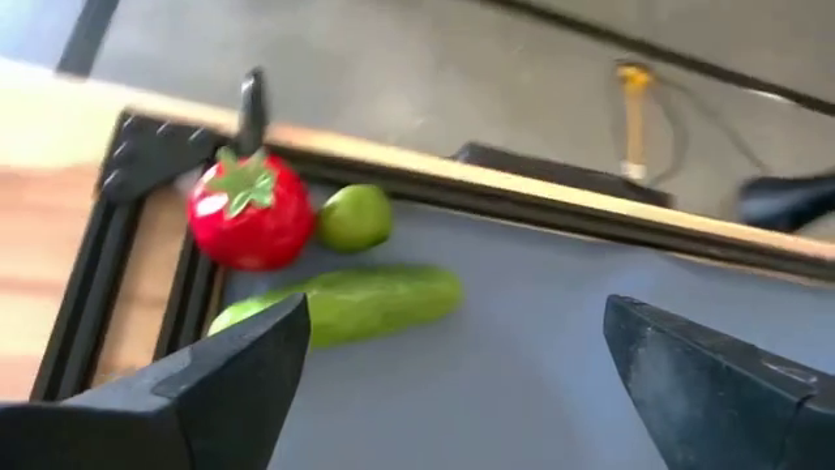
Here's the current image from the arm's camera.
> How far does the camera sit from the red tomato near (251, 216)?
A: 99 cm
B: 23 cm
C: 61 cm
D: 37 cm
B
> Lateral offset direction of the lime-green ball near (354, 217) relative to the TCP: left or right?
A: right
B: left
B
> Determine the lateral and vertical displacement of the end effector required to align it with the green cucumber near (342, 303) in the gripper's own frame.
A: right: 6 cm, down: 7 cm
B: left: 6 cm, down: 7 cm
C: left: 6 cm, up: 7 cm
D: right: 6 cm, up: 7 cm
B
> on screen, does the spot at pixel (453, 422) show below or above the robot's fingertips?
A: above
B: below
B
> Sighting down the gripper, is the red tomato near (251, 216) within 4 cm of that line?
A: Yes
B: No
B
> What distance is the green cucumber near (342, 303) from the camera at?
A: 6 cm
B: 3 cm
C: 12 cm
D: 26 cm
D
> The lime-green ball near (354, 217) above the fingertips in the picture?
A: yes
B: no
A
